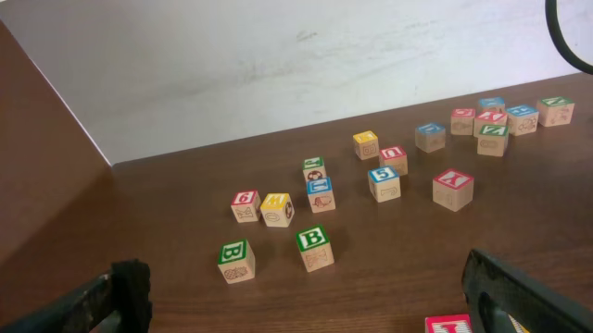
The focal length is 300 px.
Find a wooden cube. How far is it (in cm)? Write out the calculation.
Pixel: (235, 258)
Endpoints: (231, 242), (242, 280)
Size in pixels = √((242 − 231)² + (280 − 242)²) = 40 px
Actual size ≈ 4.1 cm
Depth = focal length × actual size ÷ size in pixels = 300 × 4.1 ÷ 40 = 30.8 cm
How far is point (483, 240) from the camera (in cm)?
29.0
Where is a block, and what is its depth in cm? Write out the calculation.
Pixel: (451, 183)
Endpoints: (432, 180), (471, 197)
Size in pixels = √((471 − 432)² + (197 − 180)²) = 43 px
Actual size ≈ 4.6 cm
Depth = focal length × actual size ÷ size in pixels = 300 × 4.6 ÷ 43 = 32.1 cm
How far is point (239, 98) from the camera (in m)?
0.611
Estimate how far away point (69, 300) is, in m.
0.068
